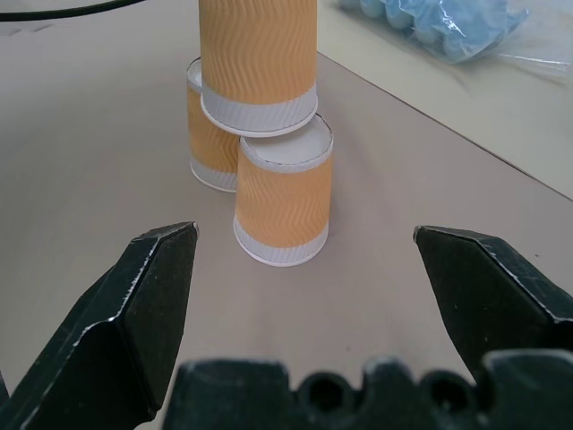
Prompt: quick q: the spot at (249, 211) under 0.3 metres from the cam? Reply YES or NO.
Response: YES

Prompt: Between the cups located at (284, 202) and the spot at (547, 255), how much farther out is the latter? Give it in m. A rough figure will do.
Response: The spot at (547, 255) is more remote from the camera than the cups located at (284, 202) by 0.04 metres.

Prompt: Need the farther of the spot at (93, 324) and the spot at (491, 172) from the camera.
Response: Depth comparison of the spot at (93, 324) and the spot at (491, 172): the farther is the spot at (491, 172).

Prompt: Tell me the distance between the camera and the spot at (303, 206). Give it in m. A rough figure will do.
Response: The distance from the camera to the spot at (303, 206) is 0.22 metres.

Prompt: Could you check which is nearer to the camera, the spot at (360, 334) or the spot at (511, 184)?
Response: Looking at the spot at (360, 334) and the spot at (511, 184), what sits nearer the lens is the spot at (360, 334).

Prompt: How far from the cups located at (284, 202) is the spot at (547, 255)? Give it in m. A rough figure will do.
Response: Measured in 3D, the distance from the spot at (547, 255) to the cups located at (284, 202) is 0.20 metres.

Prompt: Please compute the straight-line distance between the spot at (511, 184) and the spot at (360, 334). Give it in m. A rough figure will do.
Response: The vector from the spot at (511, 184) to the spot at (360, 334) has a length of 0.20 metres.

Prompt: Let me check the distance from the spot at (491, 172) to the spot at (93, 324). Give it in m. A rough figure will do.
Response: The spot at (93, 324) lies at a distance from the spot at (491, 172) of about 0.34 metres.

